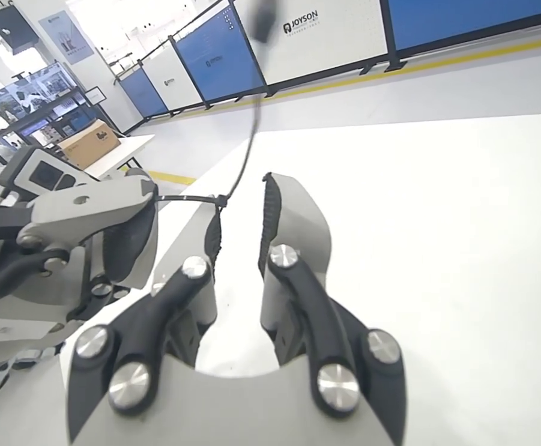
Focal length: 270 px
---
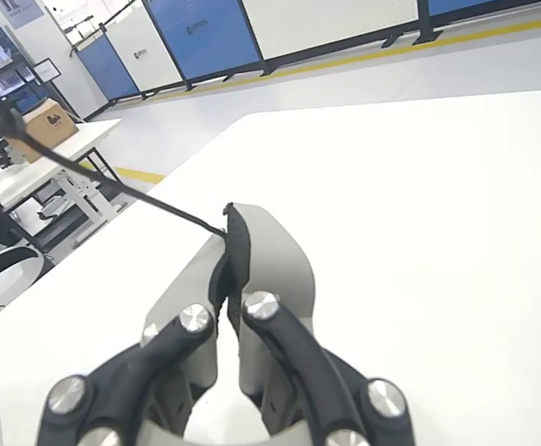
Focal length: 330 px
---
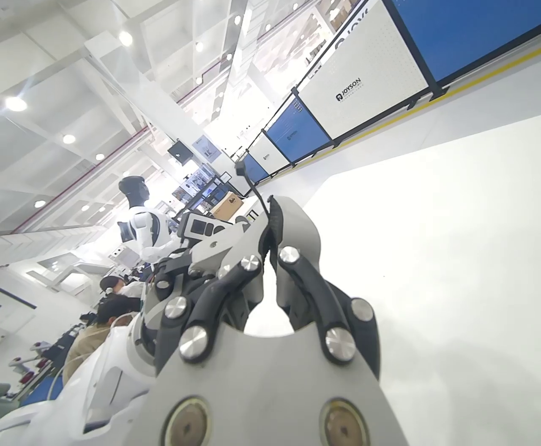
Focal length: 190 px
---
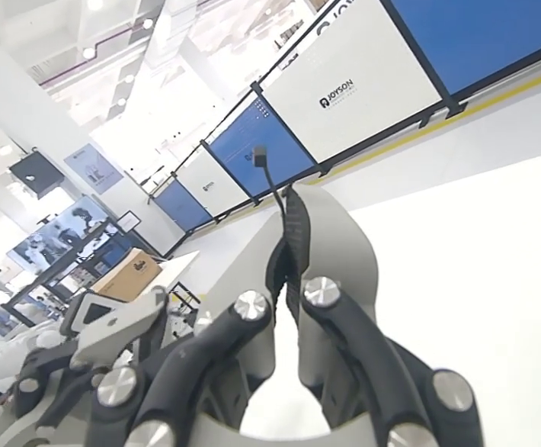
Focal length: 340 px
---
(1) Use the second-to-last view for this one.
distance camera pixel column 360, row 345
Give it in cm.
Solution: 6 cm
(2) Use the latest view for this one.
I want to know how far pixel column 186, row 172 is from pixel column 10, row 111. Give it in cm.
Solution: 178 cm
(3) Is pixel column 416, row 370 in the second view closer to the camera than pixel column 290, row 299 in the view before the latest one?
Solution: no
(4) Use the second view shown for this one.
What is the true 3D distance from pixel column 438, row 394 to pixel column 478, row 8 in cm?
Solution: 249 cm
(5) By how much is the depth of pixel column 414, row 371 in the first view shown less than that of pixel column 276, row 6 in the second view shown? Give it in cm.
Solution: 236 cm
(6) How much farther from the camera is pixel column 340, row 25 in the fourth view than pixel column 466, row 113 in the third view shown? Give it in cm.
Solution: 91 cm
